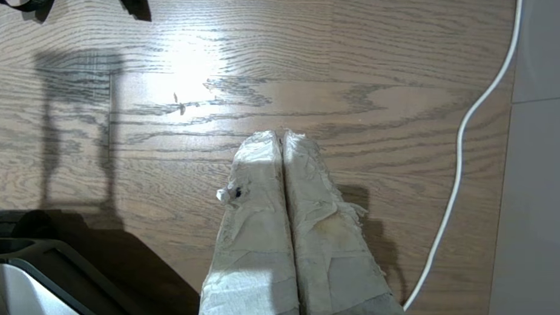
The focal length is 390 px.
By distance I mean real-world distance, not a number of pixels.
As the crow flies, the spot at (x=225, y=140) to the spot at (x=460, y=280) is 42.2 cm.
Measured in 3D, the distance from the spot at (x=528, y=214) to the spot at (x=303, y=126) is 33.4 cm.
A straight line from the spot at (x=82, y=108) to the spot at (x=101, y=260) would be 24.1 cm long.
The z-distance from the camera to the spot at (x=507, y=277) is 59.1 cm.
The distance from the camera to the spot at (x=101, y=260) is 58.8 cm.
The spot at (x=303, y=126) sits 59.7 cm from the camera.
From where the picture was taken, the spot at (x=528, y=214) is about 56.1 cm away.
